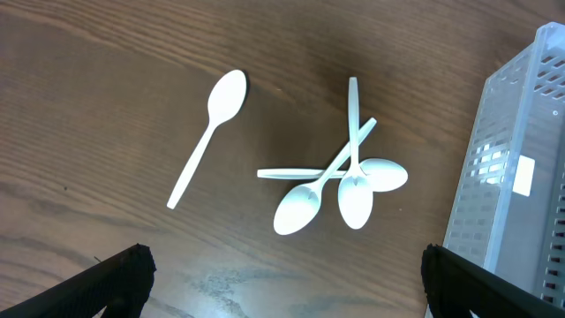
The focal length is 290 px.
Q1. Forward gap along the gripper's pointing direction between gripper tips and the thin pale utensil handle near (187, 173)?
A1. Approx. 206 millimeters.

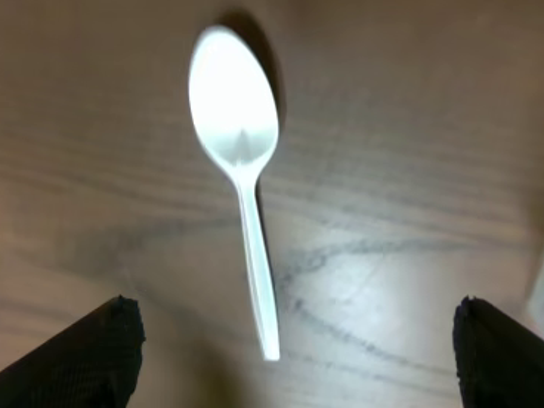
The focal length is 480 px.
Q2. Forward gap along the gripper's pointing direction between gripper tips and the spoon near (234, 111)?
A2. Approx. 125 millimeters.

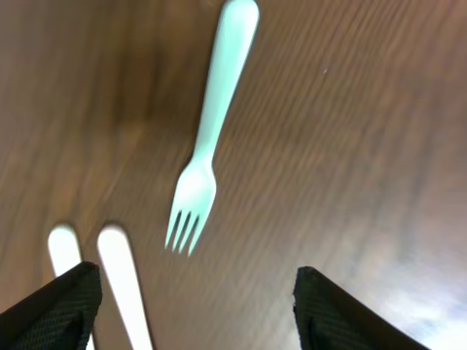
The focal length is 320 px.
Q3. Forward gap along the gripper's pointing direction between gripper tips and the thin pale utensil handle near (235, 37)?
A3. Approx. 134 millimeters.

